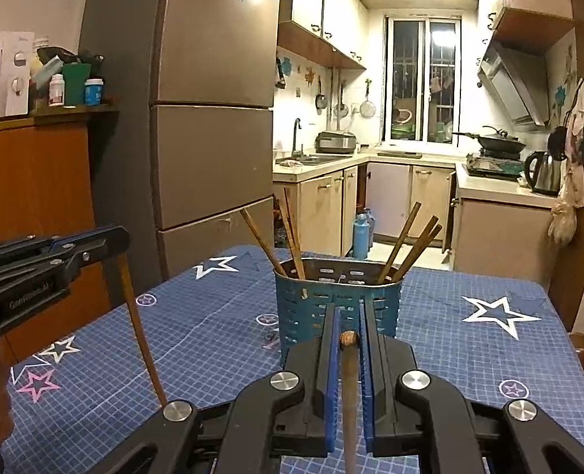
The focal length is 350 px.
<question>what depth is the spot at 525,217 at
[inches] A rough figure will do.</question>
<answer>52</answer>
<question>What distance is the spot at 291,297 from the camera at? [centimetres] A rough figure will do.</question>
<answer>41</answer>
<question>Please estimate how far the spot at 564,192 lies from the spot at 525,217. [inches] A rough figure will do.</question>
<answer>10</answer>
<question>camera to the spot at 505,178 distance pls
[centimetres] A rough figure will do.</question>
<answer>179</answer>
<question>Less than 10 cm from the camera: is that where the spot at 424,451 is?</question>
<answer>yes</answer>
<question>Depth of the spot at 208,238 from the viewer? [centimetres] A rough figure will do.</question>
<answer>110</answer>
